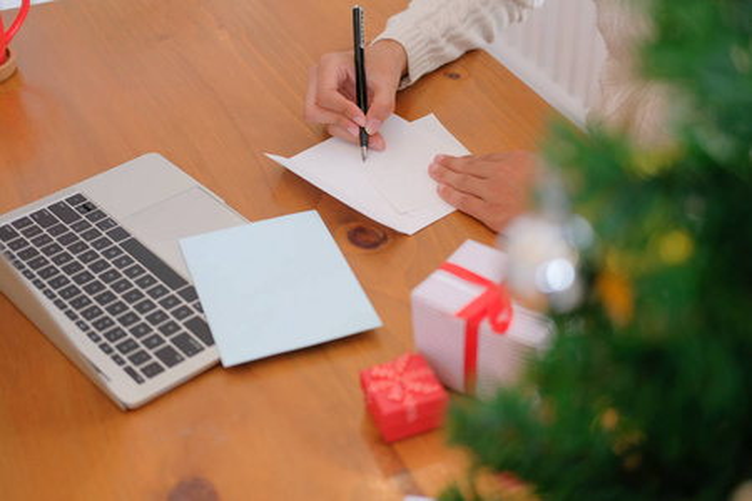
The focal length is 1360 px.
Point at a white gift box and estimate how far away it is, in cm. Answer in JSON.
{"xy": [458, 333], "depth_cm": 108.4}
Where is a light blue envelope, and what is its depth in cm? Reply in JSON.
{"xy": [276, 288], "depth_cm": 123.7}
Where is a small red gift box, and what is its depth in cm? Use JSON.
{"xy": [403, 396], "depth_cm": 109.5}
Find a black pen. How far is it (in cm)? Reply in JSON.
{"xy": [360, 70], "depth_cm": 143.4}
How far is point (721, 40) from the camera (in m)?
0.695
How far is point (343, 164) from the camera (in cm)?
140.2
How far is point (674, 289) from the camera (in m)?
0.693
